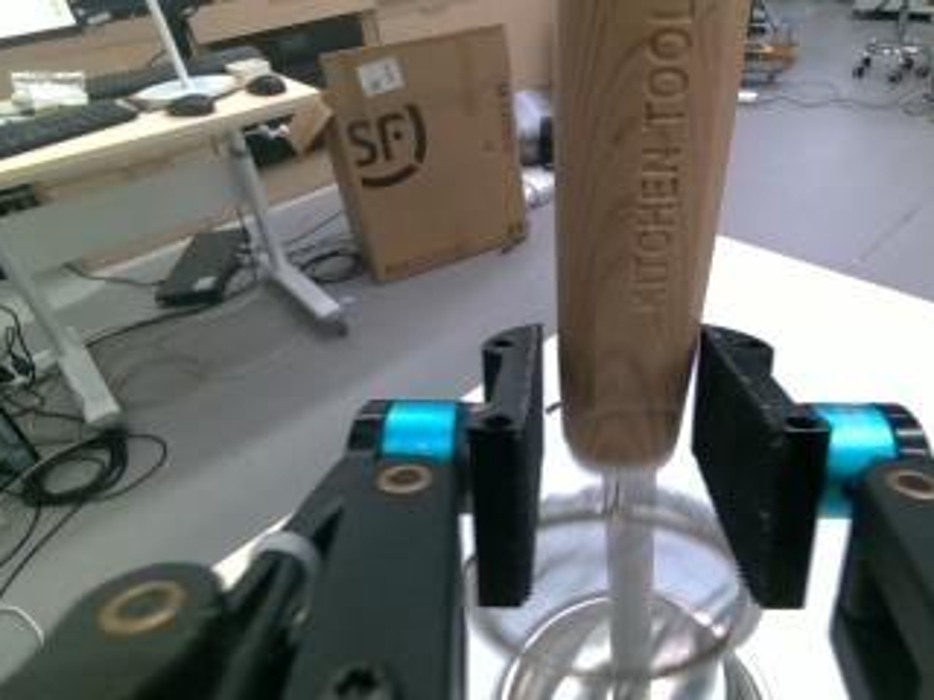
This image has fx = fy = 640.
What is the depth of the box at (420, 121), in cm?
181.3
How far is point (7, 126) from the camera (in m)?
1.25
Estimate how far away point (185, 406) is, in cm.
151.6
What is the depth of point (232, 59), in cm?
153.7
